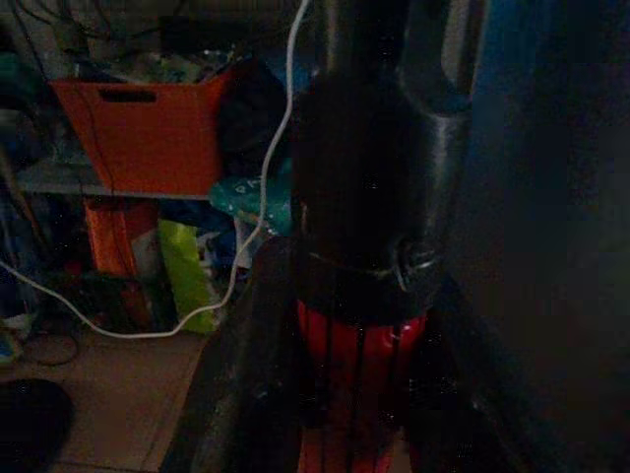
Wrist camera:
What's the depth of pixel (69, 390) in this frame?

~87.1 centimeters

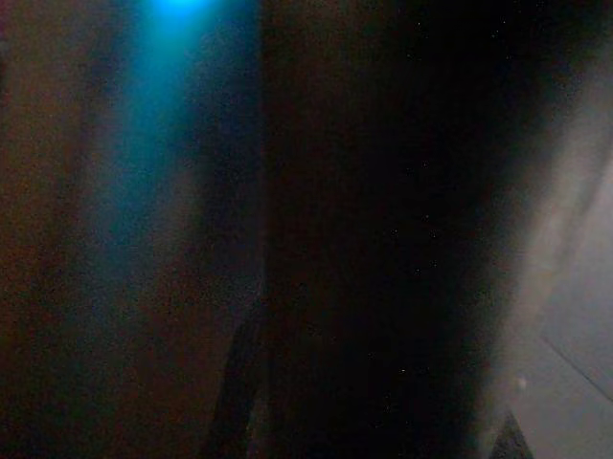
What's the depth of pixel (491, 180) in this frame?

~6.1 centimeters

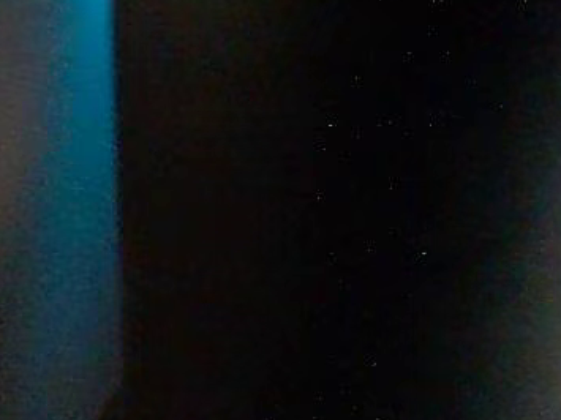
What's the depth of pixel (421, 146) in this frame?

~6.1 centimeters

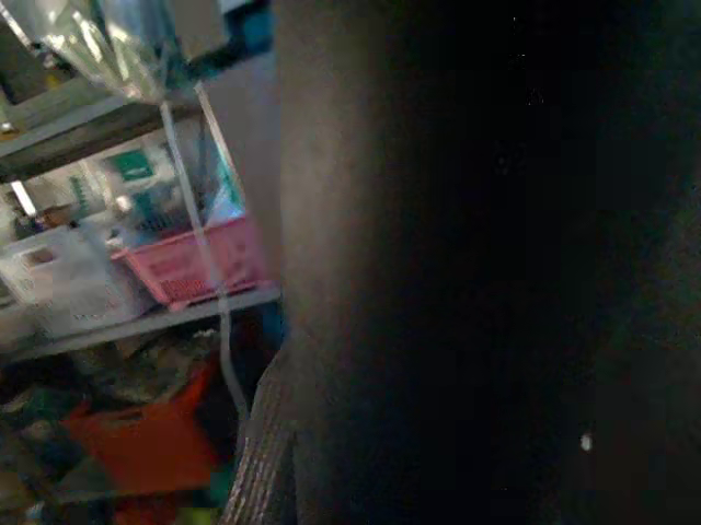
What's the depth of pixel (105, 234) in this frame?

~74.0 centimeters

